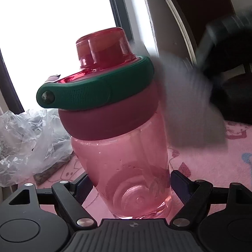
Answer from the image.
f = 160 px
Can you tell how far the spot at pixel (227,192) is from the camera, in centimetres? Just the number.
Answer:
8.0
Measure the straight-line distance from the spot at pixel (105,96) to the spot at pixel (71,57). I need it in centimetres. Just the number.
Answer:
60.2
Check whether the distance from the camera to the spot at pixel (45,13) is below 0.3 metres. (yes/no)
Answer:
No
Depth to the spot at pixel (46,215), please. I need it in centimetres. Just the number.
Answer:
6.0
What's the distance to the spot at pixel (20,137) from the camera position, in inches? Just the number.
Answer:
12.7
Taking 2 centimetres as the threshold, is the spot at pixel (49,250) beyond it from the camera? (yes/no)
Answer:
Yes
